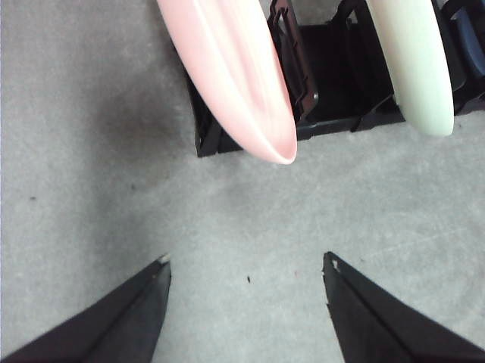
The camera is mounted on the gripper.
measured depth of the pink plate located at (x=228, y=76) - 16.3 cm
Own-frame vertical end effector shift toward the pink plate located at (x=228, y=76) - up
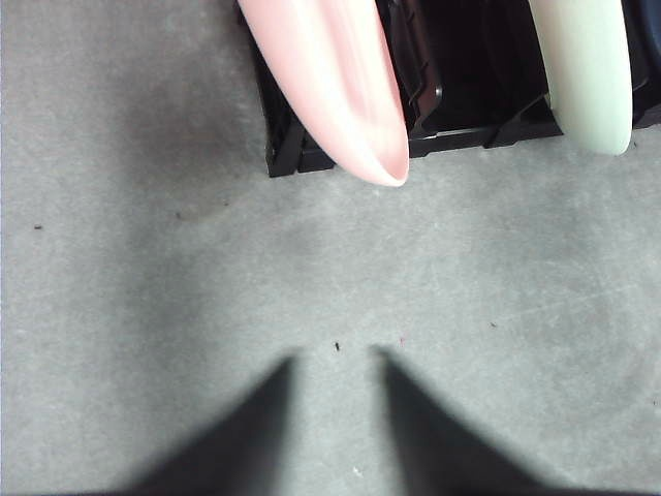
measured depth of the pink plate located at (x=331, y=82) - 16.1 cm
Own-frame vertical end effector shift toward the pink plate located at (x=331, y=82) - up
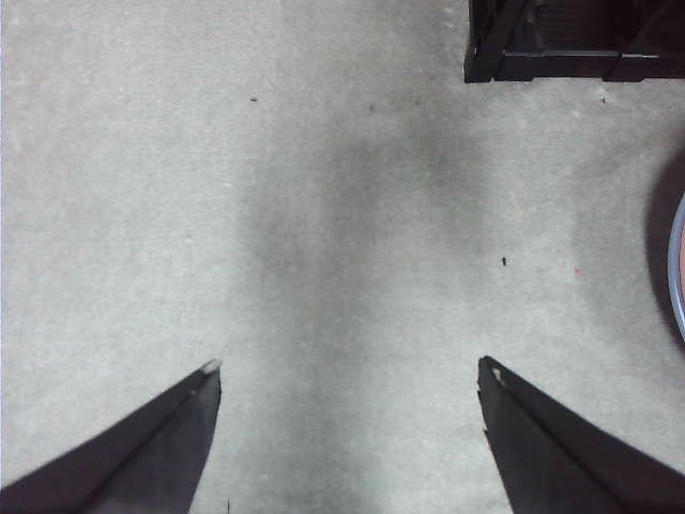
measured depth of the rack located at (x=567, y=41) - 30.9 cm
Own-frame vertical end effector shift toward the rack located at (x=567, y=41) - up
